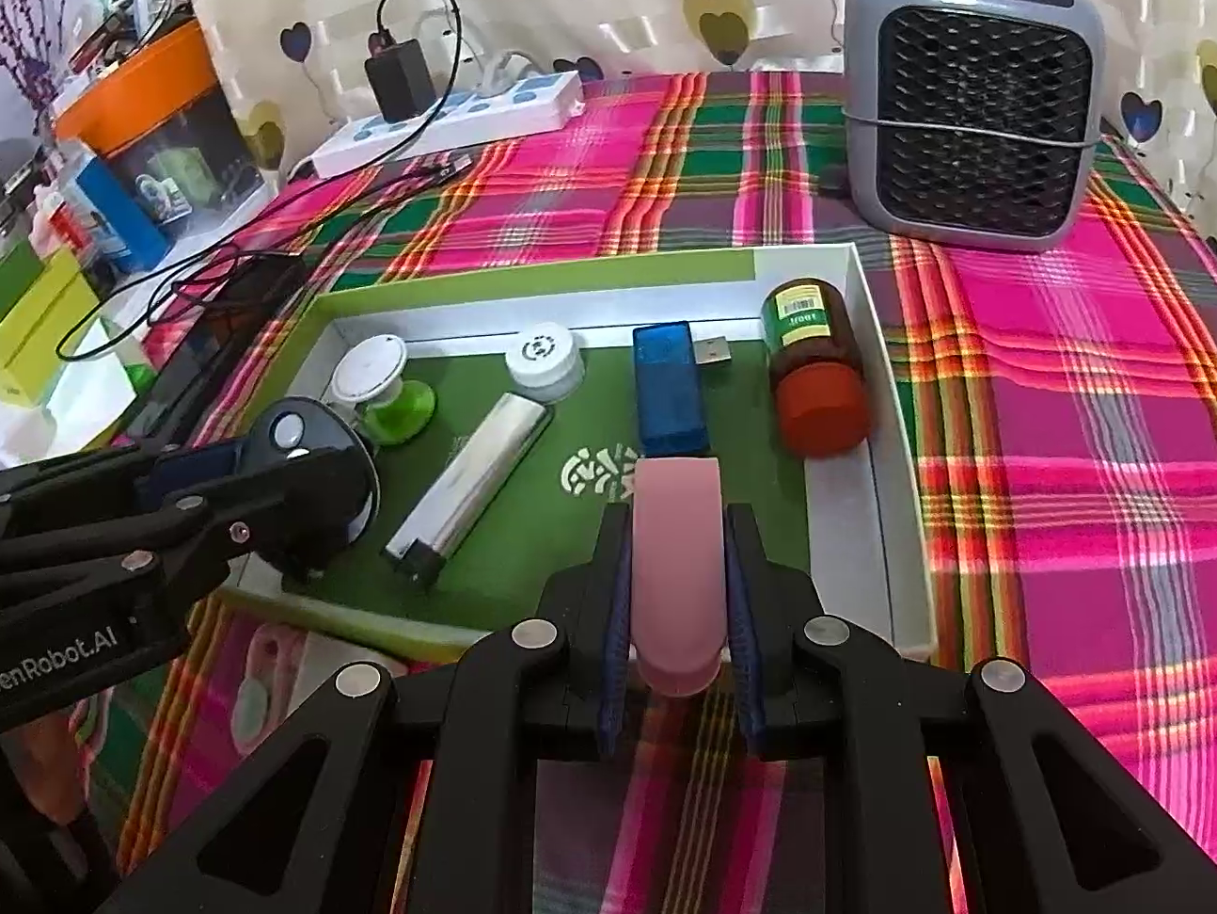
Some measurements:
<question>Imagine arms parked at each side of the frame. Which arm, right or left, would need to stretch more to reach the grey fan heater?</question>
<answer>Left.</answer>
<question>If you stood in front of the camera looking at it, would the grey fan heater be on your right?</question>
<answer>No.</answer>
